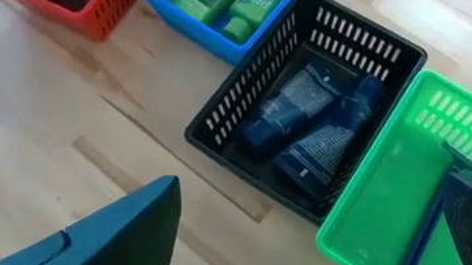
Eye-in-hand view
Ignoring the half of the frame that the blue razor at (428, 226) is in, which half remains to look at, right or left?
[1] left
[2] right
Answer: 1
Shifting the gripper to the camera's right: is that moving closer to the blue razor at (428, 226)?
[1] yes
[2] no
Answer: 1
